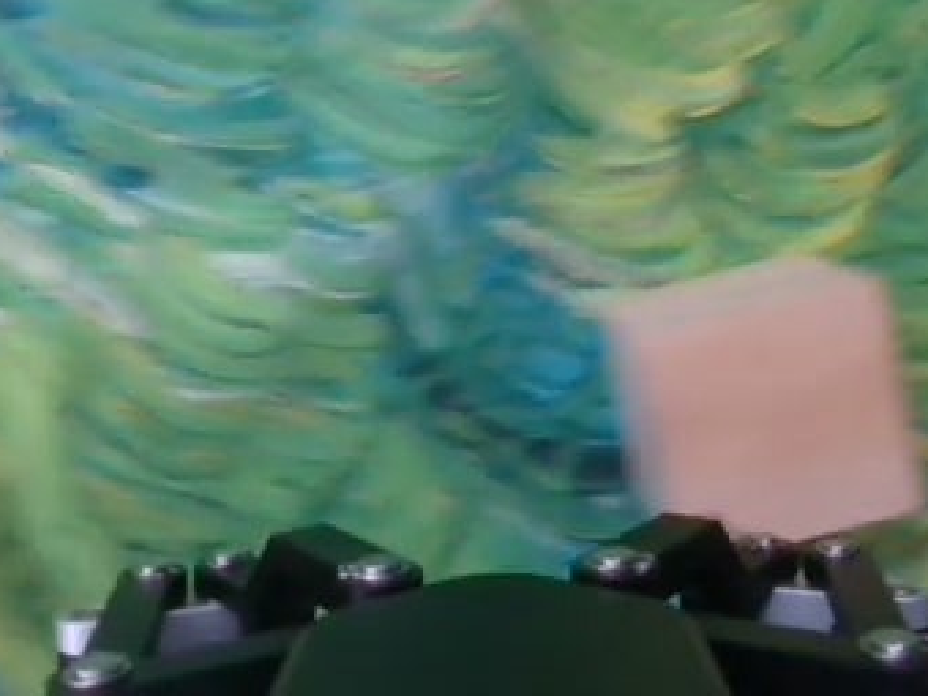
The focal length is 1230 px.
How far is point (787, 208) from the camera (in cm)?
35.2
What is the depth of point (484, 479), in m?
0.348
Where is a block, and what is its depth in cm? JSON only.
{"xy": [749, 350], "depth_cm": 29.4}
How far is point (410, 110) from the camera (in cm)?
33.9
